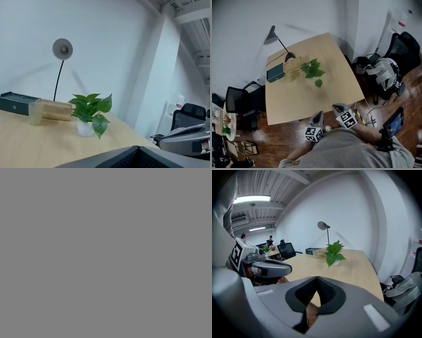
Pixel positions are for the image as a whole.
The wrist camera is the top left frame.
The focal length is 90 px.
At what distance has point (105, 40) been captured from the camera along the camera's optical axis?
1.097 meters

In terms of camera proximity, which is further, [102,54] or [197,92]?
[197,92]

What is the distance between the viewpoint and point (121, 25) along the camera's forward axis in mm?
1148

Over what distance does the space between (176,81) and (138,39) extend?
1310 mm

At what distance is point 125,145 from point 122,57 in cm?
106.4

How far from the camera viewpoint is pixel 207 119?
80mm

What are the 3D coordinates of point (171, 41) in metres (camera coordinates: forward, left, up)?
(1.168, -1.005, 0.780)

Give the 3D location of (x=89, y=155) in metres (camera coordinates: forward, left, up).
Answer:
(0.256, 0.072, -0.241)

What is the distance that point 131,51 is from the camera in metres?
1.212

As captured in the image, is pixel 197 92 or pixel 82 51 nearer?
pixel 82 51

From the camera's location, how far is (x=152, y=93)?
1.060 metres

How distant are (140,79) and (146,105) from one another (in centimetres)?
38.3

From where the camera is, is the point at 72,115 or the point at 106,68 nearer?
the point at 72,115

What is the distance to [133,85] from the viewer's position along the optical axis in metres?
1.236

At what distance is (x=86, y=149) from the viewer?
0.960ft

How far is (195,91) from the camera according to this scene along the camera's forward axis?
202.8 cm

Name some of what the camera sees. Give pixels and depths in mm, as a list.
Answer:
- small white pot [84, 128]: 382 mm

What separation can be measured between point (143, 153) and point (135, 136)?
479 millimetres
